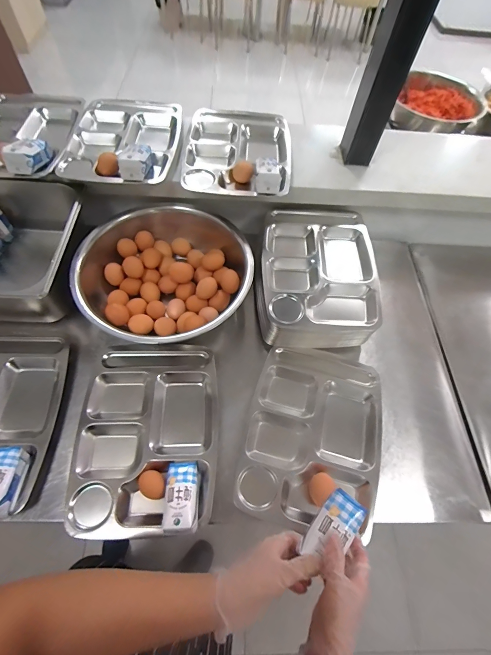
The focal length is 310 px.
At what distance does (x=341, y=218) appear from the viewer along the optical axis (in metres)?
0.766

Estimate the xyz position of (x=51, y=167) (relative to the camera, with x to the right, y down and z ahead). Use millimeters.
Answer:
(-435, -357, 711)

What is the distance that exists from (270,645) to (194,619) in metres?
0.989

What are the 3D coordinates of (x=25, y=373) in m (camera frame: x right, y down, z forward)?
(-0.436, 0.093, 0.622)

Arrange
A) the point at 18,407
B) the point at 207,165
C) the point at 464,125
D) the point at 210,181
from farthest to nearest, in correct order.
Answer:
the point at 464,125 > the point at 207,165 > the point at 210,181 > the point at 18,407

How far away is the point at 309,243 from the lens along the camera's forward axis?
2.504 ft

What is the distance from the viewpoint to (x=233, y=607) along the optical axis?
0.330 metres

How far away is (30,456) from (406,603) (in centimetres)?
141.8

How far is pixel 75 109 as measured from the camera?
0.797 metres

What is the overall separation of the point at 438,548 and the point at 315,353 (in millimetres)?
1113

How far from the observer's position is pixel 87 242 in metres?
0.695

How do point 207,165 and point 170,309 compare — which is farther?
point 207,165

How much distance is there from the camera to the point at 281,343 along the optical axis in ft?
2.268

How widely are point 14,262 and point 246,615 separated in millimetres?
815

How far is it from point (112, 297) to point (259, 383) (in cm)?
37.1

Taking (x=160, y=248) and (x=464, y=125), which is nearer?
(x=160, y=248)

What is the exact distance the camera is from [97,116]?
2.598 ft

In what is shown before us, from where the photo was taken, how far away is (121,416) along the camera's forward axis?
611 millimetres

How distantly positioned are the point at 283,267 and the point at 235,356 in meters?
0.238

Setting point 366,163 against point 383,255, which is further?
point 383,255

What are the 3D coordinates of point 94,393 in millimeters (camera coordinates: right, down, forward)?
(-299, 131, 619)

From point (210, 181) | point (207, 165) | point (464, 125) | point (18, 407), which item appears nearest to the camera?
point (18, 407)

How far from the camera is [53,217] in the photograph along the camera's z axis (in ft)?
2.811
